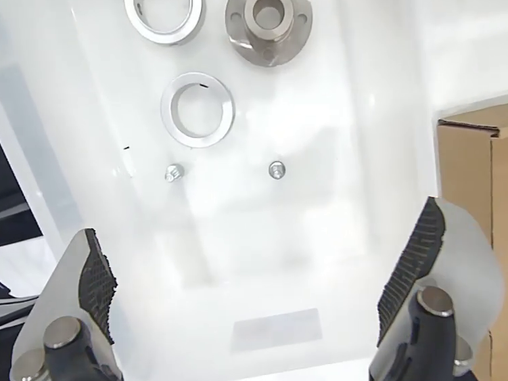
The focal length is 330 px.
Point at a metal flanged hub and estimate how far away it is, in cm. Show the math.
Location: (270, 13)
Edges: (226, 18), (312, 18)
Apparent size = 312 - 226 = 86 px
Actual size: about 5.5 cm
Depth = focal length * actual size / apparent size = 330 * 5.5 / 86 = 21.1 cm
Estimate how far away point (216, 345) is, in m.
0.307
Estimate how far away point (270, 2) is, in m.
0.192
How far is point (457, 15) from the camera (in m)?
0.208
